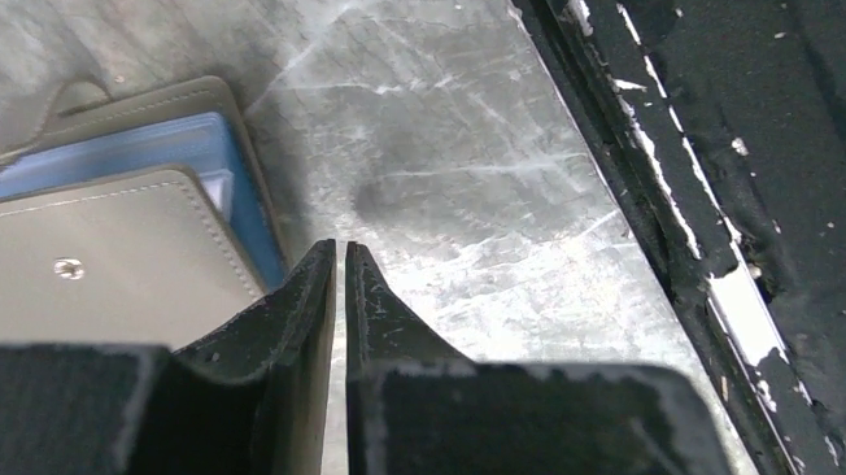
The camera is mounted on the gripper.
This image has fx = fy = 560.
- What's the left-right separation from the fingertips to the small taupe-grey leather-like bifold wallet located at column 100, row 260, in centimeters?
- 6.6cm left
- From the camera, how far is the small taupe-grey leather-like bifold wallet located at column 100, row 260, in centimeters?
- 15.3cm
